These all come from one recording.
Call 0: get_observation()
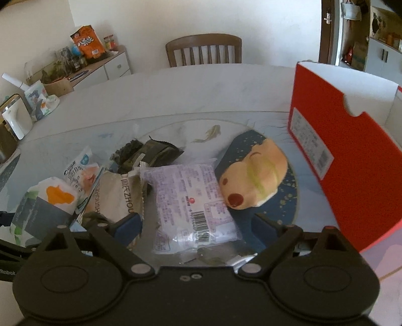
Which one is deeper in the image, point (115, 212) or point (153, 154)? point (153, 154)
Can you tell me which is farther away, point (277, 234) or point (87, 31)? point (87, 31)
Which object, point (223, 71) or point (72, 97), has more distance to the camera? point (72, 97)
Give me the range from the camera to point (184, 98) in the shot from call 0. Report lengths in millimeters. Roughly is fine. 393
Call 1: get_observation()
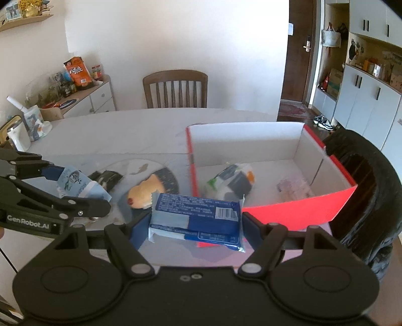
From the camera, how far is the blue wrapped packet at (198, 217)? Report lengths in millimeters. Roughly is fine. 125
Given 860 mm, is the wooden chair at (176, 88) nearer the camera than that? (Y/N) N
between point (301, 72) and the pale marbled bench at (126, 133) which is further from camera point (301, 72)
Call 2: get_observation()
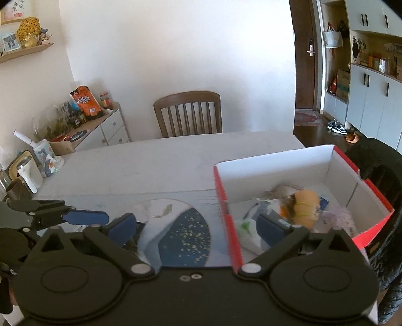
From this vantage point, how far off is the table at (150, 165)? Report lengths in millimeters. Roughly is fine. 546
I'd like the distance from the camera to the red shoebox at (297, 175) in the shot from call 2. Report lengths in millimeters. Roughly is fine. 358
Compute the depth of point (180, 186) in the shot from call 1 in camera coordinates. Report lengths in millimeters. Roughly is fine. 377
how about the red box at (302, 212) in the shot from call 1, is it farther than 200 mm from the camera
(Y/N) Y
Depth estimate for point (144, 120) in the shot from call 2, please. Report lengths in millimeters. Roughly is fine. 1237
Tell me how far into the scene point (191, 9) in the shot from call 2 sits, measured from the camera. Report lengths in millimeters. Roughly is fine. 791
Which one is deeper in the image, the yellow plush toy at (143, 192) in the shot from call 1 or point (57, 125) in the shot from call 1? point (57, 125) in the shot from call 1
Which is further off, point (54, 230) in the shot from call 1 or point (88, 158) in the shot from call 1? point (88, 158) in the shot from call 1
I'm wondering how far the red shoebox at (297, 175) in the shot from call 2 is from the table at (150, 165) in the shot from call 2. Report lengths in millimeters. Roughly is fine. 393
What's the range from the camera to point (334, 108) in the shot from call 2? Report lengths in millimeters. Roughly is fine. 1938
